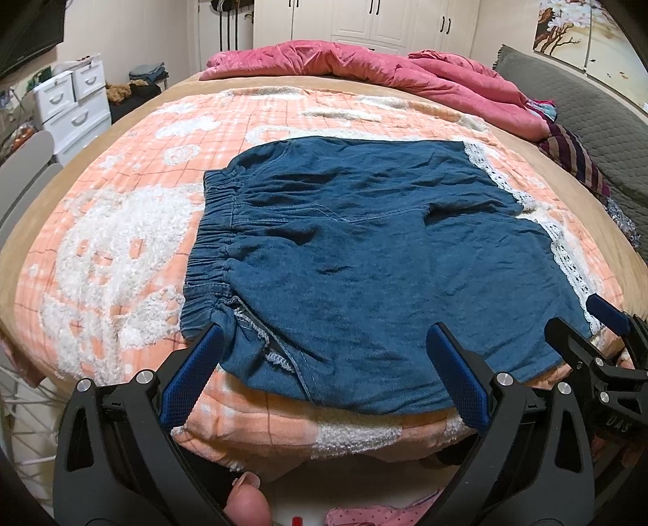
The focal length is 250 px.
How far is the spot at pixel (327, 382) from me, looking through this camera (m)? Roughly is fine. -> 0.14 metres
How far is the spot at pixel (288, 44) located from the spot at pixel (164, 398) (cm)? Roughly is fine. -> 123 centimetres
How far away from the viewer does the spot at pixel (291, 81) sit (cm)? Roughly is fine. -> 75 centimetres
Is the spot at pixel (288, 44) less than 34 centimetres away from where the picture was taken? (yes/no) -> No
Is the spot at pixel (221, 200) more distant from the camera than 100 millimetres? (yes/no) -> Yes
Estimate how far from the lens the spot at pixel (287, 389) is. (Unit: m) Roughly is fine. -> 0.14 metres
